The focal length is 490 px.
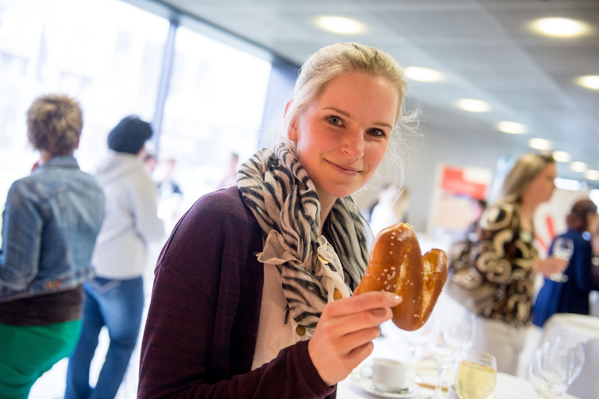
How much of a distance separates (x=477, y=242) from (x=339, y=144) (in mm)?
2002

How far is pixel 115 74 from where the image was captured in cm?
497

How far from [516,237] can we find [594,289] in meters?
1.64

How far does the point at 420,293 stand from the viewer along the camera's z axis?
0.77 meters

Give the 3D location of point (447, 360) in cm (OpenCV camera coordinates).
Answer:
(45, 49, 148)

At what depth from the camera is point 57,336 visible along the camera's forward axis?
6.56 feet

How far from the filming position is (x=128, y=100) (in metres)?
5.23

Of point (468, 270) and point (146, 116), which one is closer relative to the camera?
point (468, 270)

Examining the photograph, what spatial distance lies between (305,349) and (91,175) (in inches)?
72.9

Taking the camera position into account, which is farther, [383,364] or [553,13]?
[553,13]

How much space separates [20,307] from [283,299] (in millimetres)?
1435

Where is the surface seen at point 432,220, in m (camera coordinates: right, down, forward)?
(3.13, 0.48, 11.50)

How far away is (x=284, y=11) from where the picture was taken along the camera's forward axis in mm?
4863

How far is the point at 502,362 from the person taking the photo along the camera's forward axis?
111 inches

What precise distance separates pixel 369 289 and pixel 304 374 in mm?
165

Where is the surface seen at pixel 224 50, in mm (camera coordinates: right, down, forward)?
(-1004, -1999, 6539)

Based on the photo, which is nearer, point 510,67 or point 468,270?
point 468,270

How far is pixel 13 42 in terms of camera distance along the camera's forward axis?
4098 millimetres

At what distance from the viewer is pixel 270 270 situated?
0.98 meters

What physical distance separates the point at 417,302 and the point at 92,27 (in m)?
4.81

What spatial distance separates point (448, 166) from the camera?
1117cm

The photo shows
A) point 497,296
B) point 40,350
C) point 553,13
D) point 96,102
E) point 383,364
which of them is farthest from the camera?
point 96,102

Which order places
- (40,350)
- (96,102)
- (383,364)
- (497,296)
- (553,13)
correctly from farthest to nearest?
(96,102) > (553,13) > (497,296) > (40,350) > (383,364)
